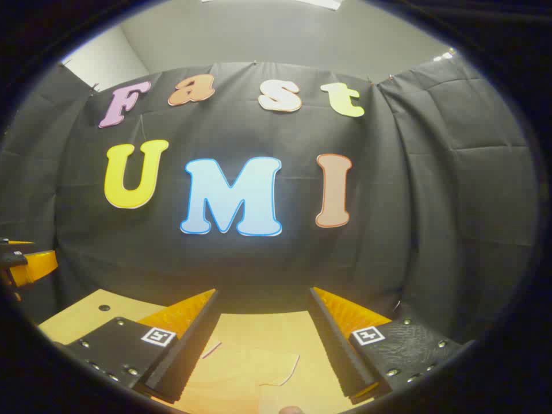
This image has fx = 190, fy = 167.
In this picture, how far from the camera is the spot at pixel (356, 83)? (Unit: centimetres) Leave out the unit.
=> 84.9
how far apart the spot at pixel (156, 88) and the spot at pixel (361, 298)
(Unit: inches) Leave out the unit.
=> 61.7
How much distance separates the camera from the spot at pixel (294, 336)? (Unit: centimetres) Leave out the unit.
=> 47.1
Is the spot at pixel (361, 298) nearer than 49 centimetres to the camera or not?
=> no
